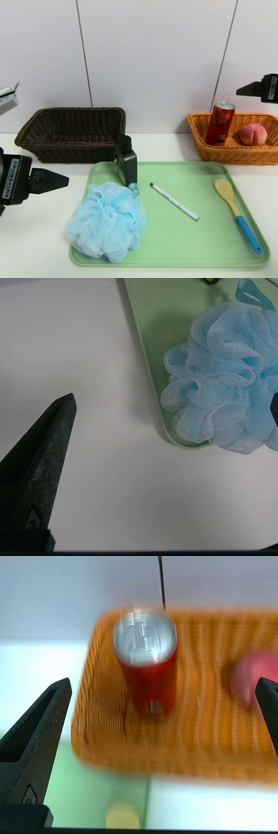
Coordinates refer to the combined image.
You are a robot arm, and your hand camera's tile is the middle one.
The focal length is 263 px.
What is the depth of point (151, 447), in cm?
29.9
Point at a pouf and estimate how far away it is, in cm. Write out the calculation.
Position in the image: (234, 373)
Opposite edges: (219, 446), (251, 305)
Span in the image = √((251 − 219)² + (446 − 305)²) = 145 px
Physical span ≈ 12.3 cm
Depth = focal length × physical span ÷ span in the image = 263 × 12.3 ÷ 145 = 22.3 cm
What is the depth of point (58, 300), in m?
0.287
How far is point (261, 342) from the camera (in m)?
0.201
